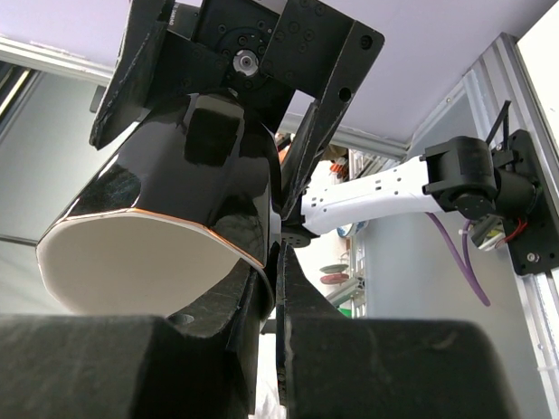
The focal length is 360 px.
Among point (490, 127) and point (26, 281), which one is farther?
point (26, 281)

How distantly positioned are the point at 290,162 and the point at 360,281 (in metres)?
0.73

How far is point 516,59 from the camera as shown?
539mm

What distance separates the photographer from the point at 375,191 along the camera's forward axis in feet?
1.56

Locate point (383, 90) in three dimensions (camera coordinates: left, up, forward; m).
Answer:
(-0.205, 0.237, 0.696)

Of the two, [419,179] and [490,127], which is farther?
[490,127]

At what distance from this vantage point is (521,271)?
17.52 inches

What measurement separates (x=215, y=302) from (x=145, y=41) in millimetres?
142

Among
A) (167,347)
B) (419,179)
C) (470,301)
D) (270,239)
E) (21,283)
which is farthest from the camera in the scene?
(21,283)

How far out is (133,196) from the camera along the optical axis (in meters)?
0.11

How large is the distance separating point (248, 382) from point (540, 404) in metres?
0.48

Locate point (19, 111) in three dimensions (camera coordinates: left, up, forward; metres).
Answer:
(2.052, 0.771, 2.782)

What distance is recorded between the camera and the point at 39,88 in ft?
9.58

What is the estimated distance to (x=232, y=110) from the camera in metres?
0.17

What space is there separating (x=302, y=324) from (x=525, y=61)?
65.5 cm

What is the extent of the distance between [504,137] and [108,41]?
691 millimetres

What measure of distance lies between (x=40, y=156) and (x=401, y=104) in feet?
9.36

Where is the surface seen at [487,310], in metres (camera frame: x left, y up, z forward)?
(-0.293, -0.142, 0.492)

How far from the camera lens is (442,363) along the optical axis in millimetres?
31

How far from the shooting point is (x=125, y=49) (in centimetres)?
16.4

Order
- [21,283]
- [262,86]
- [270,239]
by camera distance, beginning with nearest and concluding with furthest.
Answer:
[270,239], [262,86], [21,283]

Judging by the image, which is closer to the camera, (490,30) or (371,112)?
(490,30)

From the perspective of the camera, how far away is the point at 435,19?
0.56 m
